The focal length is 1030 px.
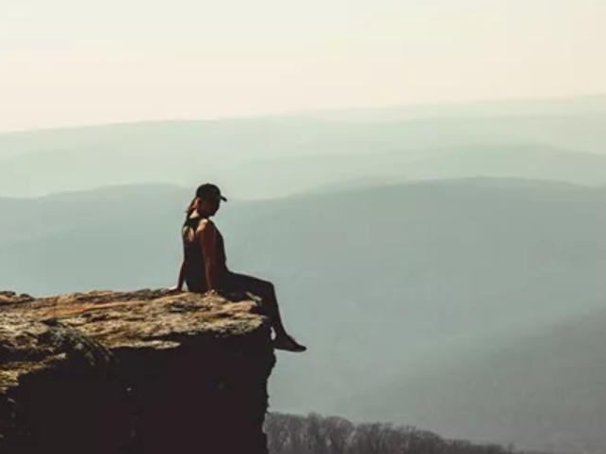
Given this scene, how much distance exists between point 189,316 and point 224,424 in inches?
98.5

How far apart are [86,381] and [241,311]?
7.73 meters

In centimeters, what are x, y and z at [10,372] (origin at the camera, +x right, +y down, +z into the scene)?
(-387, 193, 1363)

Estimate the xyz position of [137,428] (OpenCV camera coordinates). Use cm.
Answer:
(-302, 366, 1872)

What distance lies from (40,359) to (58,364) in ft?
0.97

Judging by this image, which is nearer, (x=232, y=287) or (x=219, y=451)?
(x=219, y=451)

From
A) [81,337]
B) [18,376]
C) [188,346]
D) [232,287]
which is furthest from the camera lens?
[232,287]

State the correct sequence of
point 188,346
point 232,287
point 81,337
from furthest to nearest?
point 232,287 > point 188,346 > point 81,337

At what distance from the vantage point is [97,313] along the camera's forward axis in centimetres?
2335

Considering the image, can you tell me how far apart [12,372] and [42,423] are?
868 mm

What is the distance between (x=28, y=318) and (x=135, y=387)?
11.0ft

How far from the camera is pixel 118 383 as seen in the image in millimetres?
16925

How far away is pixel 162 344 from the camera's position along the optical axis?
19877 mm

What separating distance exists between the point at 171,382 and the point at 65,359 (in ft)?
18.4

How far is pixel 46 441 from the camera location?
1400cm

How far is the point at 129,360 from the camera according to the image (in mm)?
19177

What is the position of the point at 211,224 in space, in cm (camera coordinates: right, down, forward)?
(-222, -6, 2494)

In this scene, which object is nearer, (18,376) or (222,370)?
(18,376)

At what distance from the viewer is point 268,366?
22950 mm

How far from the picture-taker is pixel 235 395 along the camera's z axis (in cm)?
2213

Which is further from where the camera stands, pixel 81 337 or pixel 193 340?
pixel 193 340

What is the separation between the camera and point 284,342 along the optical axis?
995 inches

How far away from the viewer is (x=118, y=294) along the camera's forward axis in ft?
88.4
